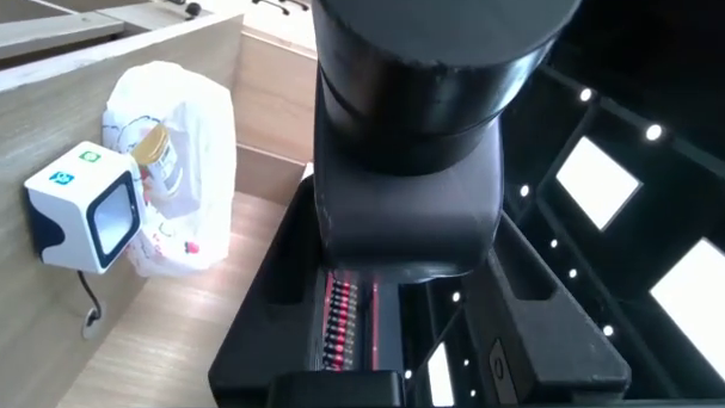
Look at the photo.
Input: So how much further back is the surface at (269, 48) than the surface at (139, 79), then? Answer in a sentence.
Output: The gap is 49.2 cm.
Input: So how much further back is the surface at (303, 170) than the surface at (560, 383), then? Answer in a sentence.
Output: The gap is 100.6 cm.
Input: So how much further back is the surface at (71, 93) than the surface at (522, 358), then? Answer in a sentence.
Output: The gap is 31.3 cm.
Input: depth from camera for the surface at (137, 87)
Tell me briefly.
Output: Estimated at 46.1 cm.
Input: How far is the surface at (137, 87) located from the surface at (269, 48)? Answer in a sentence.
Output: That's roughly 55.4 cm.
